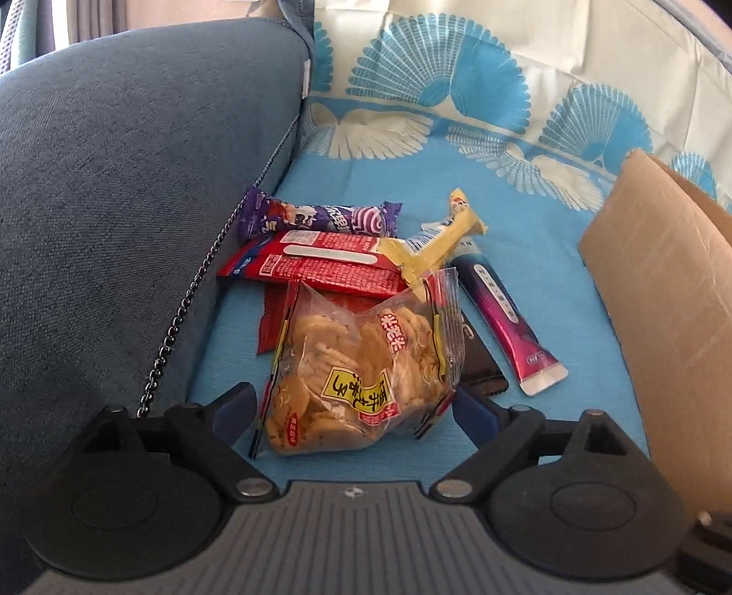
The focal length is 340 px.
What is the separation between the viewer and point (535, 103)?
388 millimetres

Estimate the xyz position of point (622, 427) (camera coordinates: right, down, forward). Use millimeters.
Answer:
(185, 84, 170)

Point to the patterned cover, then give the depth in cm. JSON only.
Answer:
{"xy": [458, 92], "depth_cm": 39.2}

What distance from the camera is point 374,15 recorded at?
324 mm

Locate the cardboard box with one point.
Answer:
(668, 321)

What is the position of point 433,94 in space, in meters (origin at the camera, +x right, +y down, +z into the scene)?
(0.105, -0.289, 0.390)

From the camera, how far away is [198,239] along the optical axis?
0.530 ft

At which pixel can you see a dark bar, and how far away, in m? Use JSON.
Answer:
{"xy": [478, 366], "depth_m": 0.175}

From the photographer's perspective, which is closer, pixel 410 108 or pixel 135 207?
pixel 135 207

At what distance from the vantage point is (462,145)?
0.421 m

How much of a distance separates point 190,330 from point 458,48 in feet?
1.555

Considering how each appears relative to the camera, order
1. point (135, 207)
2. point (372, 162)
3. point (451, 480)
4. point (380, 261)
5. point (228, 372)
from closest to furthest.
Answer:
point (451, 480) < point (135, 207) < point (228, 372) < point (380, 261) < point (372, 162)

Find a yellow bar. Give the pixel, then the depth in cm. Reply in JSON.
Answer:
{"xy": [435, 250], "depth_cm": 18.2}

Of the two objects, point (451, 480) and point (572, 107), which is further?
point (572, 107)

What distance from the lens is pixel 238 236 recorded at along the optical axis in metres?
0.231

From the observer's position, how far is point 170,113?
0.117m

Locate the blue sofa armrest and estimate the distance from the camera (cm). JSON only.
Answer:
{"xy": [115, 206], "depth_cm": 9.0}

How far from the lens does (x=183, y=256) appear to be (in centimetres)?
14.8

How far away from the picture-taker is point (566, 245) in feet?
0.983

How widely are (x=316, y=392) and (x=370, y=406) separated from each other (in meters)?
0.021

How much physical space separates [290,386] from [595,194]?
0.524 m

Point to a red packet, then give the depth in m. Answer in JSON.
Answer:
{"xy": [316, 266], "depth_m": 0.200}

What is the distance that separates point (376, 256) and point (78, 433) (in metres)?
0.177
